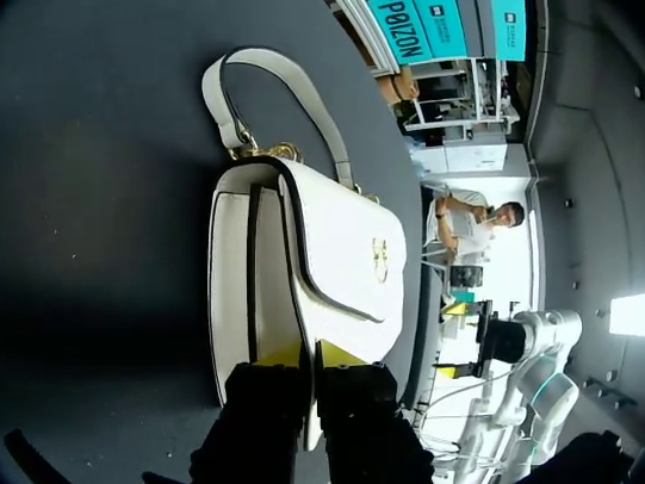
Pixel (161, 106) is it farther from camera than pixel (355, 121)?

no

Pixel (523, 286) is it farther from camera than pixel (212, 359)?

yes

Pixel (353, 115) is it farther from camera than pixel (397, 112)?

no

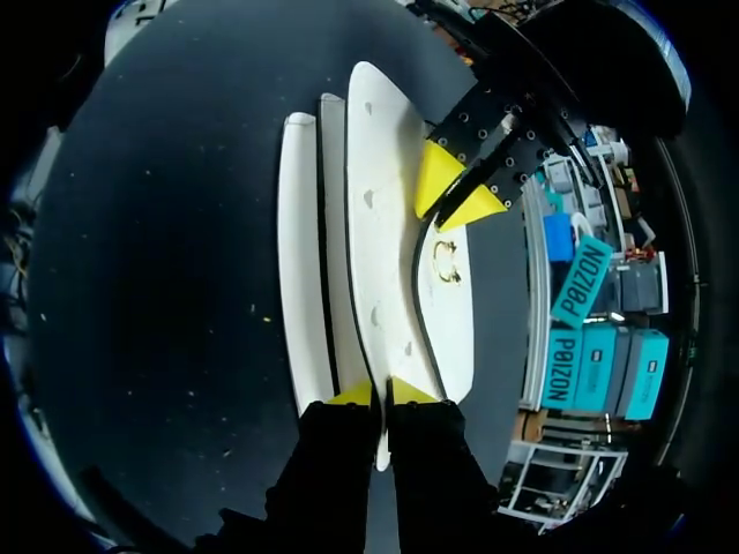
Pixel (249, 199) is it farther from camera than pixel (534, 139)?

yes

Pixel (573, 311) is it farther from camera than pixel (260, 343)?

yes

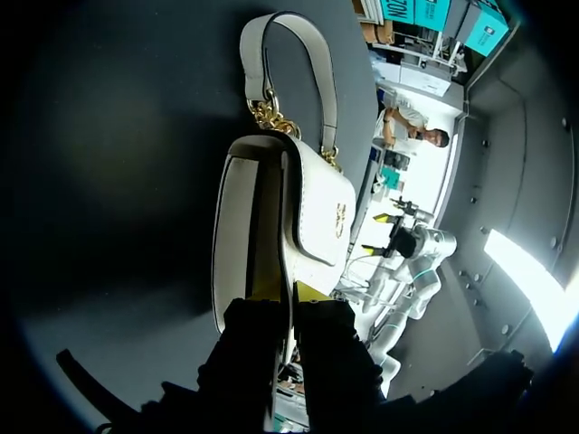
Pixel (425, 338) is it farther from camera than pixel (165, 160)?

yes

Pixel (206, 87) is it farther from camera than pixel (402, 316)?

no

